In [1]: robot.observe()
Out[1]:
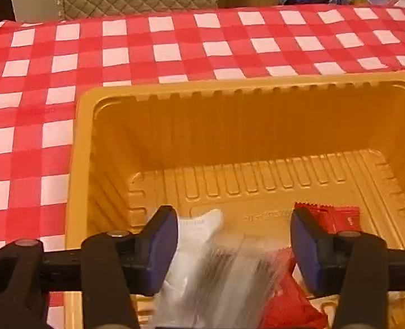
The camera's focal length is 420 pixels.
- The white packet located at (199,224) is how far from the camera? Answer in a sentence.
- I'd estimate 11.1 inches.
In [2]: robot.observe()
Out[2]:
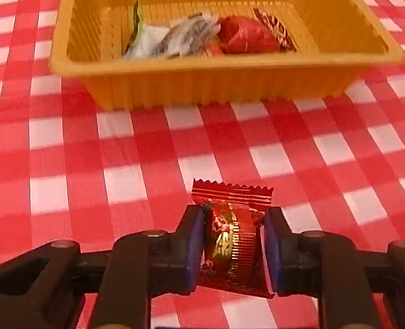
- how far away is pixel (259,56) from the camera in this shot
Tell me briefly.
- Depth: 11.1 inches.
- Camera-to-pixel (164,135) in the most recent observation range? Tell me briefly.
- About 12.6 inches from the camera.
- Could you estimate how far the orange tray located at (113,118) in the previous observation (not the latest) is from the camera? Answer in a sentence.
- Its depth is about 11.6 inches.
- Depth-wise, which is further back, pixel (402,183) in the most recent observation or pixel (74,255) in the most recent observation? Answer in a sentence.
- Pixel (402,183) in the most recent observation is more distant.
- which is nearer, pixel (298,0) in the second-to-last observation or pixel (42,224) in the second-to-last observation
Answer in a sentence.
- It's pixel (42,224) in the second-to-last observation.
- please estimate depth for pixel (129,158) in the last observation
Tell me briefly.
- 12.0 inches.
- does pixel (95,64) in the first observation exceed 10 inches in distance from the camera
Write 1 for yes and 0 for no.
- 1
